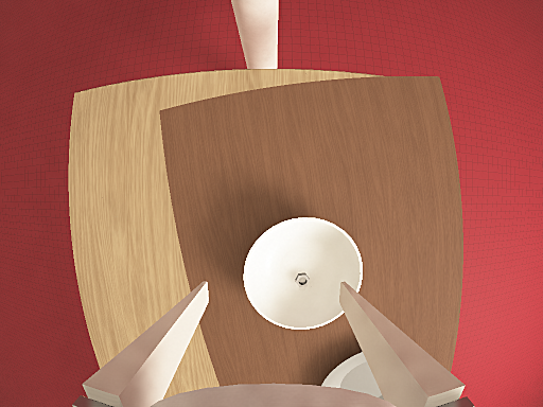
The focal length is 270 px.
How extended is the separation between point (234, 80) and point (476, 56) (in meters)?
1.570

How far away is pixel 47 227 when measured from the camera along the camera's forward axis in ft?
3.770

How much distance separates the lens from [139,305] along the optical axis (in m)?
0.348

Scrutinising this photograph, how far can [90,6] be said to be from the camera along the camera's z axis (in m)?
1.051

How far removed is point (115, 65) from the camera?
108.3cm

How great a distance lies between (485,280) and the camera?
3.756ft

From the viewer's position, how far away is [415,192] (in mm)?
331

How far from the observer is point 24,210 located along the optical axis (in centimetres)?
114.5

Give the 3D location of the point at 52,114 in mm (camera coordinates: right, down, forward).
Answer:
(-1232, -498, 1103)

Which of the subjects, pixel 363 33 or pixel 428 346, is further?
pixel 363 33

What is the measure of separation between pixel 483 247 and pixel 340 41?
1291 mm

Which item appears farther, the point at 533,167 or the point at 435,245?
the point at 533,167

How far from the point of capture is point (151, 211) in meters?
0.338

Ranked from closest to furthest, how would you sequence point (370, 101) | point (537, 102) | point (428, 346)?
point (370, 101) < point (428, 346) < point (537, 102)

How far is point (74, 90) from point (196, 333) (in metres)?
1.450

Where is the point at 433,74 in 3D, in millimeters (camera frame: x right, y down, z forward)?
(810, -645, 1071)

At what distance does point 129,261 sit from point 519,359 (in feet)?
8.400
